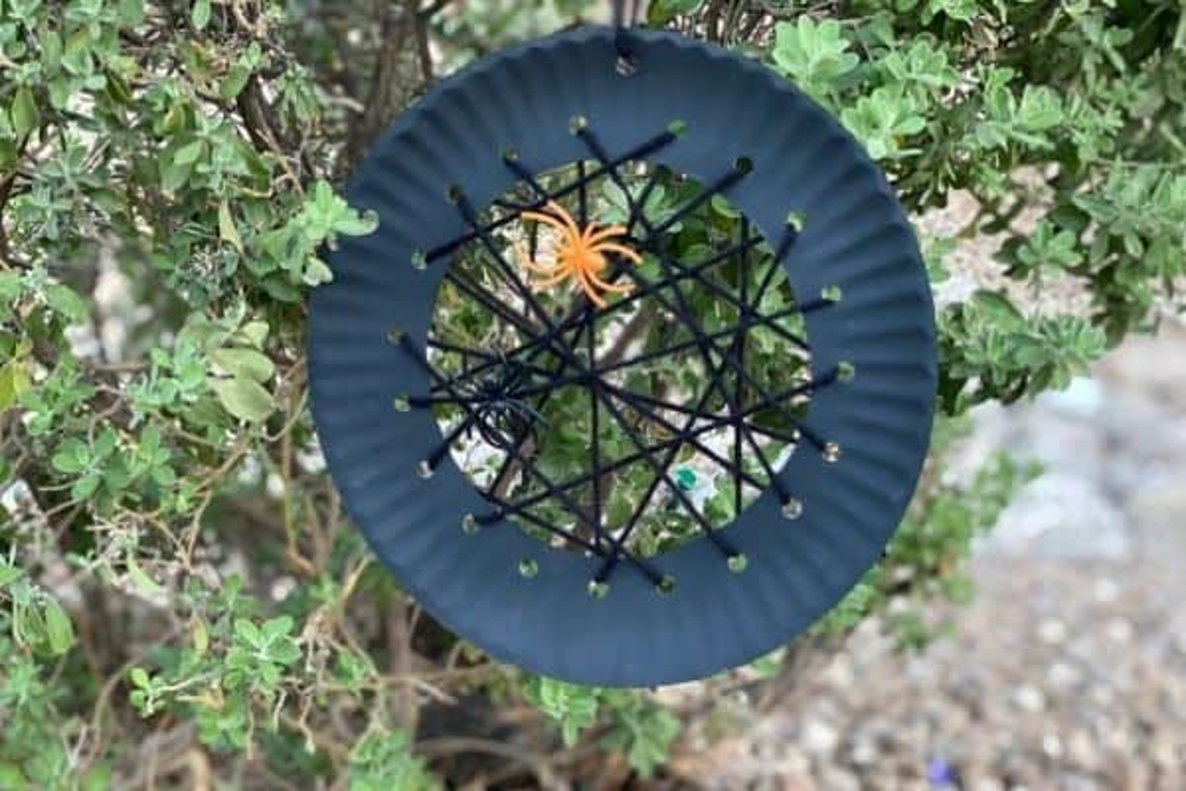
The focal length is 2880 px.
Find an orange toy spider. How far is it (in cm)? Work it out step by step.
Position in the image: (578, 254)
Edges: (522, 216), (631, 285)
Size in the image = sqrt((631 - 522)**2 + (285 - 216)**2) = 129 px
Real size ~ 4.5 cm
Depth = focal length * real size / size in the image = 2880 * 4.5 / 129 = 100.5 cm
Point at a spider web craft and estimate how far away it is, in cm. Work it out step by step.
Position in the image: (623, 360)
Edges: (582, 34), (665, 681)
Size in the image = sqrt((665 - 582)**2 + (681 - 34)**2) = 652 px
Real size ~ 23.2 cm
Depth = focal length * real size / size in the image = 2880 * 23.2 / 652 = 102.5 cm
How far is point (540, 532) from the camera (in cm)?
108.5
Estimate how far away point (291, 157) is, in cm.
107.9
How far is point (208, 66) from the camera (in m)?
1.019
